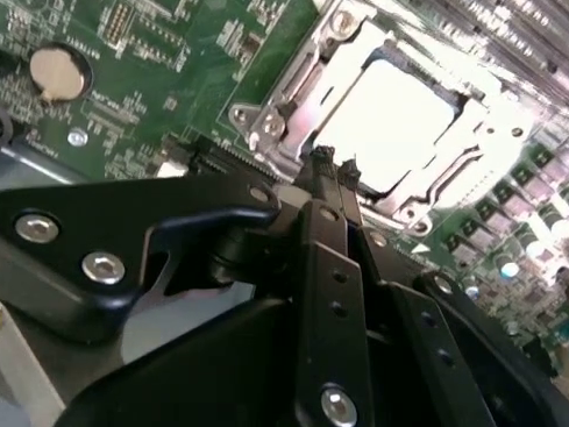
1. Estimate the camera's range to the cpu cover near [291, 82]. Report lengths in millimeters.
around 169 mm
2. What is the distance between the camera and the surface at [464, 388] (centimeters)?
around 7.7 cm
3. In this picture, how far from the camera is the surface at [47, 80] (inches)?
around 6.8 in
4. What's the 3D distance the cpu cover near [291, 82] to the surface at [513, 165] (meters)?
around 0.098 m
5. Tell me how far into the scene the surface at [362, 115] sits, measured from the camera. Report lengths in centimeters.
around 17.2 cm
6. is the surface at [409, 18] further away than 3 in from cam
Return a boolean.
true
